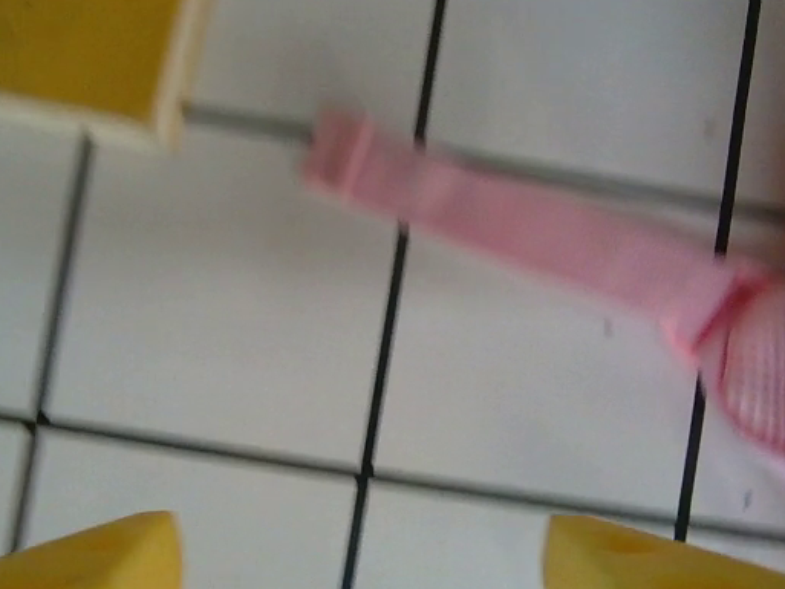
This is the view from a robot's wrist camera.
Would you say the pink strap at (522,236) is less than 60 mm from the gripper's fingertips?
Nope.

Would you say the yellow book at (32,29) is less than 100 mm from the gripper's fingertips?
Nope.

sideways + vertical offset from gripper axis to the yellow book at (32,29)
91 mm left and 71 mm up.

